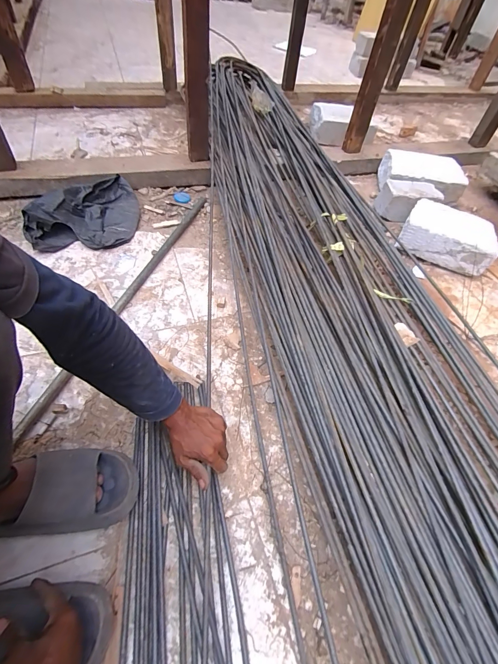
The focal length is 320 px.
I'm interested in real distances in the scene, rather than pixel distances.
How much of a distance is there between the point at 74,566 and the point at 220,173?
1.094m

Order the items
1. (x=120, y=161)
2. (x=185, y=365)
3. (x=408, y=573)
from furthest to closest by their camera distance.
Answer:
(x=120, y=161) > (x=185, y=365) > (x=408, y=573)

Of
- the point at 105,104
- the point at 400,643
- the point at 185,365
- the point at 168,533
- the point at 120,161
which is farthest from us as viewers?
the point at 105,104

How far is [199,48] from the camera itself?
0.941 metres

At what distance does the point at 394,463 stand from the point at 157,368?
1.363 feet

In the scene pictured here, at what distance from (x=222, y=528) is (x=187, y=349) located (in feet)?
1.195

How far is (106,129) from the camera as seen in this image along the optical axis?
4.593 feet

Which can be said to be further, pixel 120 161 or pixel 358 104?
pixel 358 104

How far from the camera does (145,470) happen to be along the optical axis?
0.567 meters

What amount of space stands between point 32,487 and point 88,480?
0.241 feet

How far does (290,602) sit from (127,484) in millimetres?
304

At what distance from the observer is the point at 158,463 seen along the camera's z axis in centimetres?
56.5

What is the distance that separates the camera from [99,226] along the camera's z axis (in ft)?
3.095

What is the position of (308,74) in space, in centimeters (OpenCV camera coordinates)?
(41.6, -181.2, 224.6)

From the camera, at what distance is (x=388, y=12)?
997mm

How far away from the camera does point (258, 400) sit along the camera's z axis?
2.199 ft

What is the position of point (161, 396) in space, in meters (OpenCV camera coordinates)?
(-0.135, 0.099, 0.492)

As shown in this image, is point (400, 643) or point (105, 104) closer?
point (400, 643)

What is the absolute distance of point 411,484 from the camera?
505 millimetres

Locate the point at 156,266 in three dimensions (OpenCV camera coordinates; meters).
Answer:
(-0.255, -0.180, 0.883)

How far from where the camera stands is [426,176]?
121.2 centimetres

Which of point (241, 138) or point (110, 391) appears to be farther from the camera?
point (241, 138)

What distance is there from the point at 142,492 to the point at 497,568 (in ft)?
1.754
